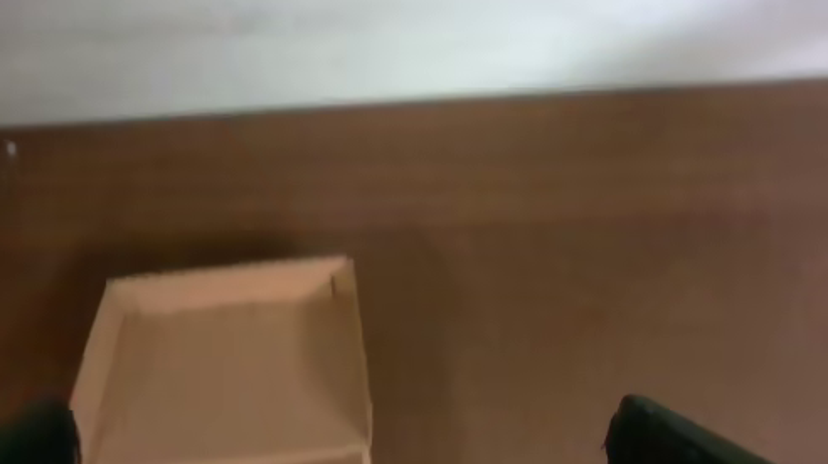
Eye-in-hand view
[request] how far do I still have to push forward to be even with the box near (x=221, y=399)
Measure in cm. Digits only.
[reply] 24.2
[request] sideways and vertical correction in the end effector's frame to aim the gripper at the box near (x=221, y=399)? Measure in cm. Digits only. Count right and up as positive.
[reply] [-9.6, -22.3]
